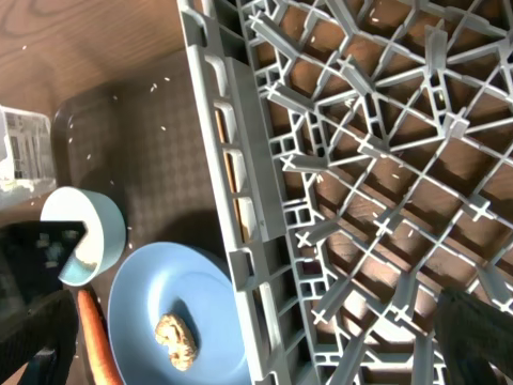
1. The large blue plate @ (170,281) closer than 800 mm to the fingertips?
Yes.
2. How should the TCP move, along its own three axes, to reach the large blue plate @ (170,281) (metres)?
In gripper coordinates, the offset from the fingertips to the large blue plate @ (170,281) is 0.102 m to the left, 0.186 m down and 0.243 m forward.
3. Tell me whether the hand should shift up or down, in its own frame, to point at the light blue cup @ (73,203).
In the gripper's frame, the vertical direction toward the light blue cup @ (73,203) is down.
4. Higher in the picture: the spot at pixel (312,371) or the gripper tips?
The gripper tips are higher in the picture.
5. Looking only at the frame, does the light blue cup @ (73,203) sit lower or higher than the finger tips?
The light blue cup @ (73,203) is higher in the frame.
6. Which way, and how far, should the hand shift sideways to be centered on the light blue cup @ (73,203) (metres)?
0.229 m to the left.
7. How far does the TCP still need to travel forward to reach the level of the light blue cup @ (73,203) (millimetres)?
The light blue cup @ (73,203) is 303 mm ahead.
